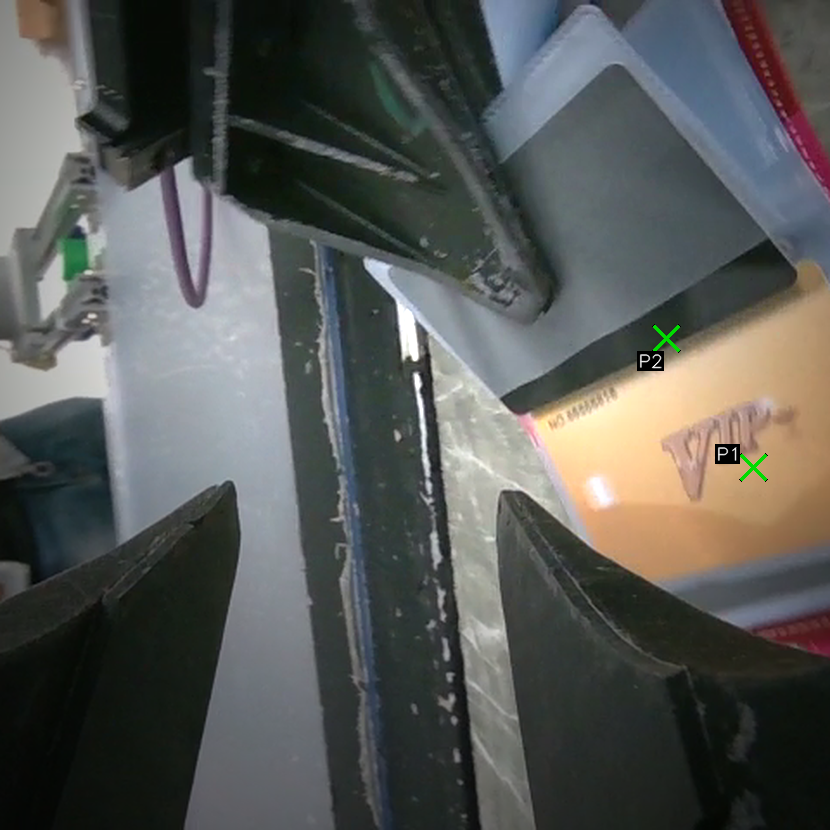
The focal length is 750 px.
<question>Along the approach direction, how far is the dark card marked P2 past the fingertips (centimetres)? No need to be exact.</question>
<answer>4 cm.</answer>
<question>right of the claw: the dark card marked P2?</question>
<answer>Yes.</answer>
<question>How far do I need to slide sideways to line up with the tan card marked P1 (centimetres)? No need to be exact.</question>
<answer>Right by 8 cm.</answer>
